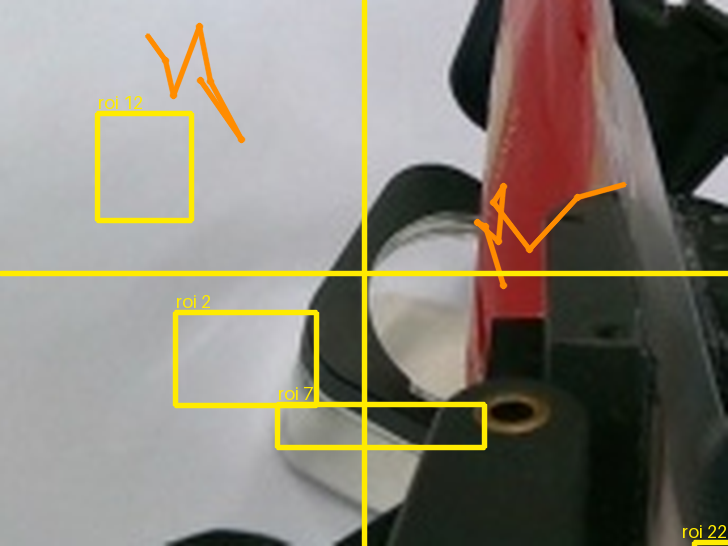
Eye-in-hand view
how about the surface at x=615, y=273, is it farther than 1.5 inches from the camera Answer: yes
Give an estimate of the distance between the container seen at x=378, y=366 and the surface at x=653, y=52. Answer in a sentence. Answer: I'd say 3.9 inches.
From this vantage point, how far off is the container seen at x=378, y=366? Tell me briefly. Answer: About 8.9 inches.
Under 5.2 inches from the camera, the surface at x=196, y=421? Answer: no
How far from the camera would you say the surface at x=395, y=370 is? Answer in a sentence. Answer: It's roughly 9.0 inches from the lens.
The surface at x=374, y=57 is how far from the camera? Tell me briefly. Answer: Maybe 15.0 inches.
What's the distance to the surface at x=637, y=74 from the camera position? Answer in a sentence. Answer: It's 8.1 inches away.
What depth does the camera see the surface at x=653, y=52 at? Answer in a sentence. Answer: That's 7.9 inches.
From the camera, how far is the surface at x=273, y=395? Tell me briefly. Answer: Depth: 12.0 inches.
